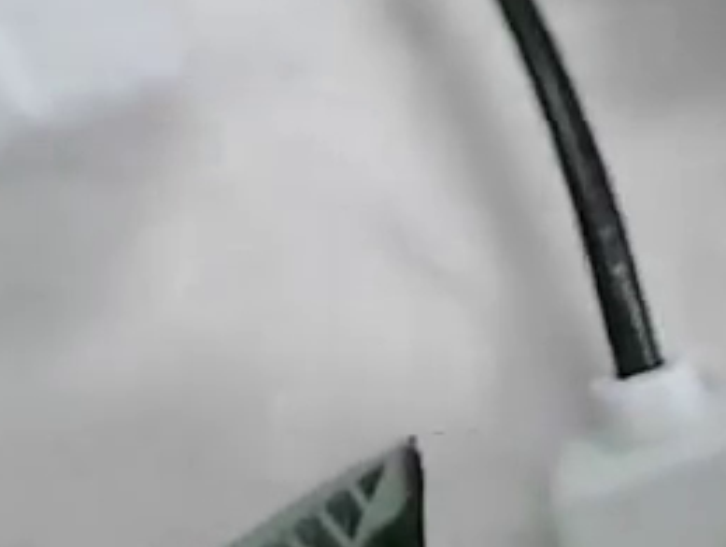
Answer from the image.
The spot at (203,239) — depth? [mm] 162 mm
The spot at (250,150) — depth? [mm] 159 mm
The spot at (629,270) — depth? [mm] 135 mm
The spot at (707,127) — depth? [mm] 147 mm
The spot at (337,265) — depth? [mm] 159 mm
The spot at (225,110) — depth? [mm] 159 mm
